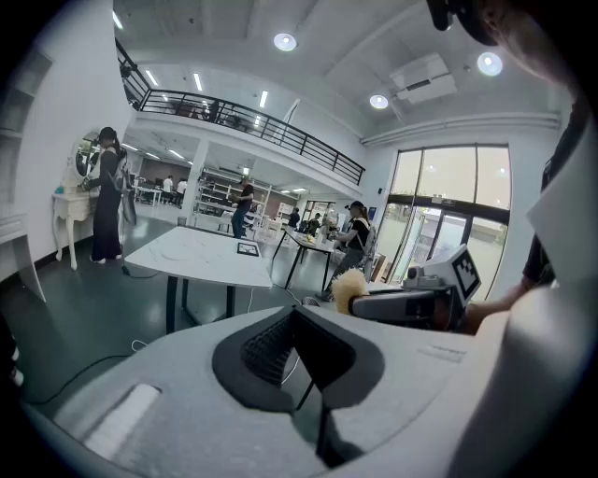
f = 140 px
> Out of the surface at (237, 277) and the surface at (331, 137), which one is the farther away? Return JSON.
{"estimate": "surface at (331, 137)"}
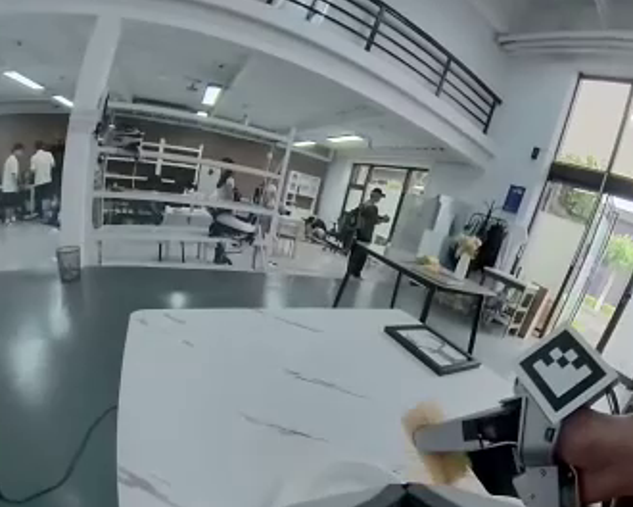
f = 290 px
> Out of the surface at (304, 477) and the surface at (612, 162), which one is the farther away? Return JSON.
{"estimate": "surface at (612, 162)"}
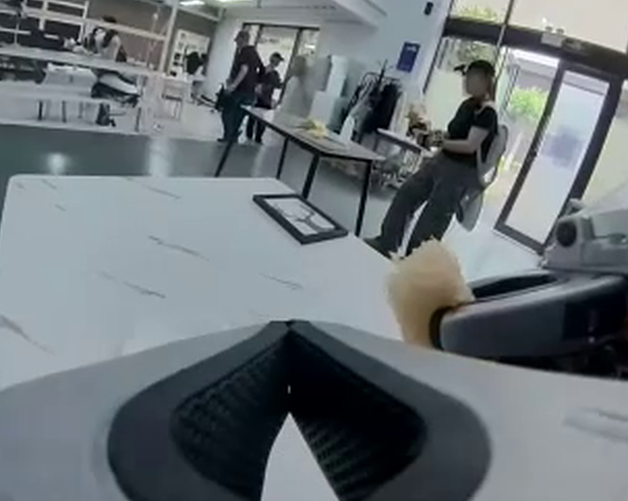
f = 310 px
> Out of the surface at (77, 135) and the surface at (376, 11), which one is the farther away? Return JSON.
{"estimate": "surface at (376, 11)"}
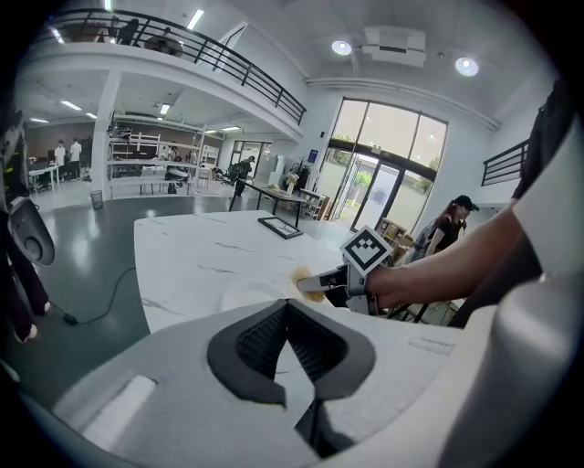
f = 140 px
> Out of the surface at (322, 247) and the surface at (331, 197), which one is the farther away? Return JSON.
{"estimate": "surface at (331, 197)"}
